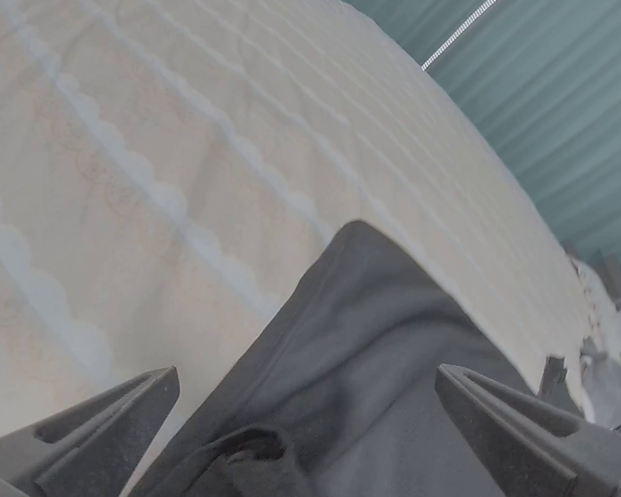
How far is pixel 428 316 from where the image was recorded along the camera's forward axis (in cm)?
20.7

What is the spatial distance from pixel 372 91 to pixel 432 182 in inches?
7.39

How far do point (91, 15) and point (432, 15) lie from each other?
1495mm

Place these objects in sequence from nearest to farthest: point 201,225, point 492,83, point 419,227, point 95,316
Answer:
point 95,316
point 201,225
point 419,227
point 492,83

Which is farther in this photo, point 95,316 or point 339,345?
point 339,345

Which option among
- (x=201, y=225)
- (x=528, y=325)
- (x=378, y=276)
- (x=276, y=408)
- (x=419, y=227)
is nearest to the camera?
(x=276, y=408)

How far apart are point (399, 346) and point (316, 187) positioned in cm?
13.2

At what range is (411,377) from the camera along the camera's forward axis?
0.173m

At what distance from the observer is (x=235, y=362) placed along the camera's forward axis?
129 millimetres

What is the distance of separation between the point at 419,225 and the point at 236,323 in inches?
8.86

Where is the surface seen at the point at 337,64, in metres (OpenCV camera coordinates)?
(0.044, -0.292, 0.394)

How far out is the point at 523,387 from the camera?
0.867ft

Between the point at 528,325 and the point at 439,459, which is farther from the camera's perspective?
the point at 528,325

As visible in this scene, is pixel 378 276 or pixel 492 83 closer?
pixel 378 276

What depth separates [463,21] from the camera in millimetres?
987

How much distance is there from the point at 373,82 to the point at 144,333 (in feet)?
1.651

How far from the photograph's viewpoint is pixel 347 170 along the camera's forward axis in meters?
0.255

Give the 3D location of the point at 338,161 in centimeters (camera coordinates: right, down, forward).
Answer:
(2.6, -8.1, 25.3)

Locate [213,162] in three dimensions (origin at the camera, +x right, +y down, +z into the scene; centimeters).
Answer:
(-6.3, -5.5, 17.2)

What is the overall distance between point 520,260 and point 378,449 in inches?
20.37

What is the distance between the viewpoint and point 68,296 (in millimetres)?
97

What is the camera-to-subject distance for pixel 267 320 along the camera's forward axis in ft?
0.487

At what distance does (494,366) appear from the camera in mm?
248
